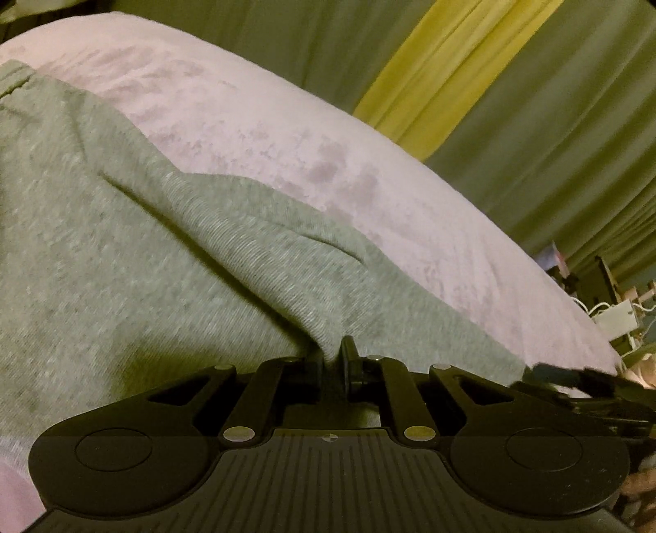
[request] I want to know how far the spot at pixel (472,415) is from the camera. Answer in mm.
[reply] 65mm
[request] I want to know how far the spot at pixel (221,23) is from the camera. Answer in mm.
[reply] 847mm
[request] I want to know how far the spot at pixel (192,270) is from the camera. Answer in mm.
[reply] 155mm
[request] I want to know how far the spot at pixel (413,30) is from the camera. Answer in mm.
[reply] 779mm
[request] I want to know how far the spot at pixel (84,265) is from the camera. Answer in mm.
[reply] 124mm
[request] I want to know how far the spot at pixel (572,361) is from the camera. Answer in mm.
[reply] 385mm
